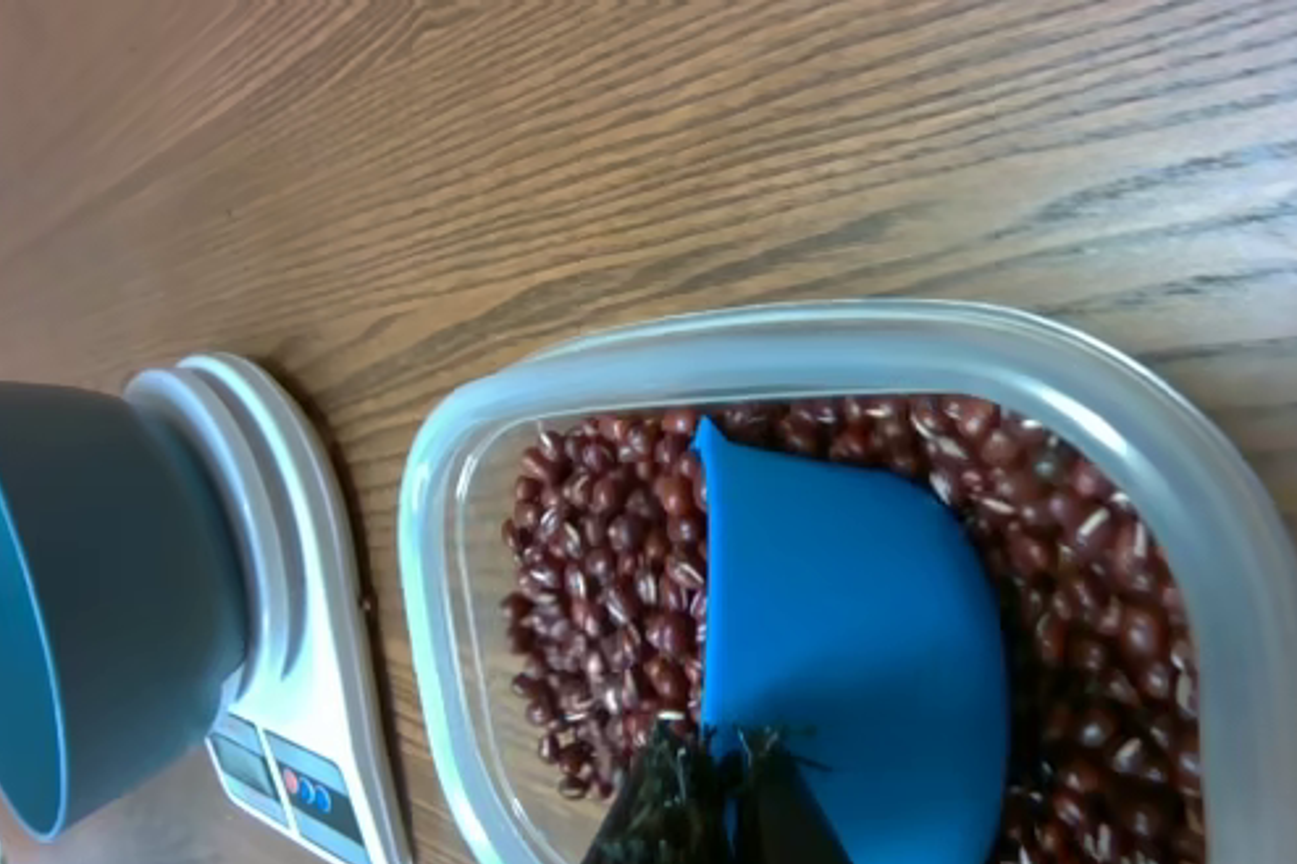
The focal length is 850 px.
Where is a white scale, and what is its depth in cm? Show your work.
Pixel: (295, 744)
Edges: (213, 356), (331, 863)
Size in the image = √((331 - 213)² + (863 - 356)²) = 521 px
True size ≈ 21.9 cm
Distance = focal length · true size / size in the image = 850 · 21.9 / 521 = 35.7 cm
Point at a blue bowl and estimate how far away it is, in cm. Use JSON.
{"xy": [80, 560], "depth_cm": 25.6}
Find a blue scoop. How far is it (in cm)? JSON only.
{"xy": [857, 647], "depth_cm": 11.3}
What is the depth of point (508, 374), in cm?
14.9
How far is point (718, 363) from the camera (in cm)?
12.2
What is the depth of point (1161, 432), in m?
0.092
